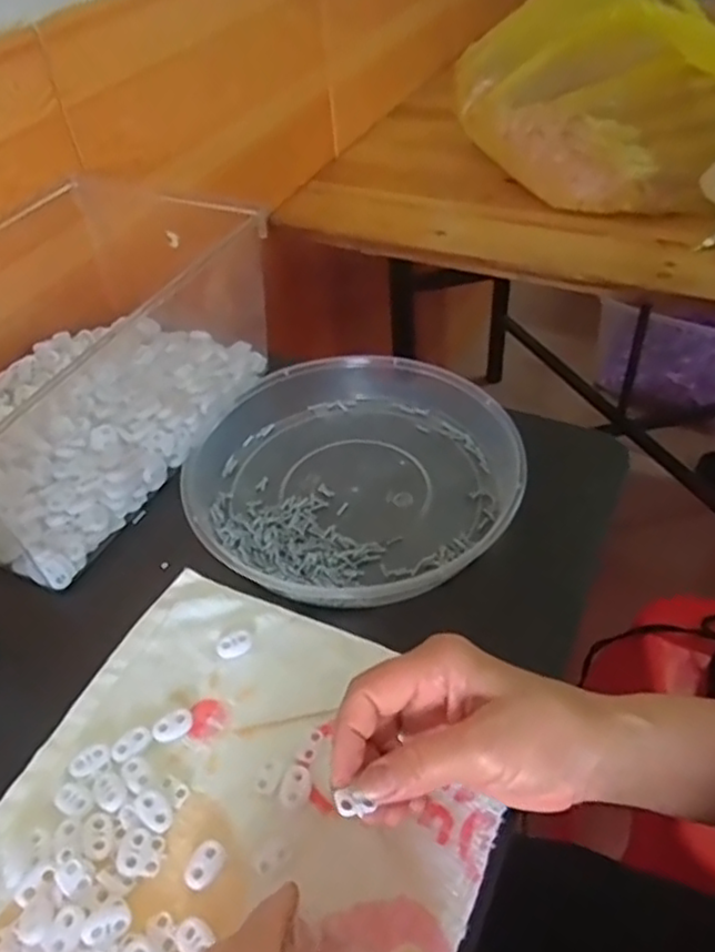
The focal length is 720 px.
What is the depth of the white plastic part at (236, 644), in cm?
43.0
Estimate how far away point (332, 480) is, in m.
0.497
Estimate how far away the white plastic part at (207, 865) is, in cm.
34.6
